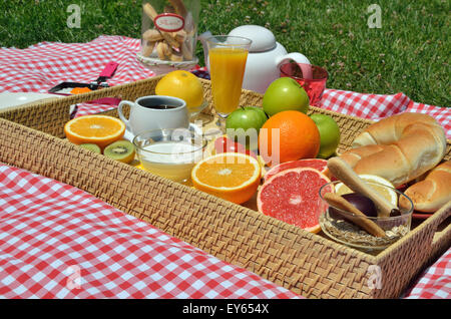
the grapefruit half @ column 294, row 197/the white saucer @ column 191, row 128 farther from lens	the white saucer
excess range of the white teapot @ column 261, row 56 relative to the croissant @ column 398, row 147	42 cm
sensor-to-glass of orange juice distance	146 cm
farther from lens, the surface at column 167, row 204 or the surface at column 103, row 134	the surface at column 103, row 134
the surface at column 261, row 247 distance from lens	108 cm
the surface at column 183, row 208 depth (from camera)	115 cm
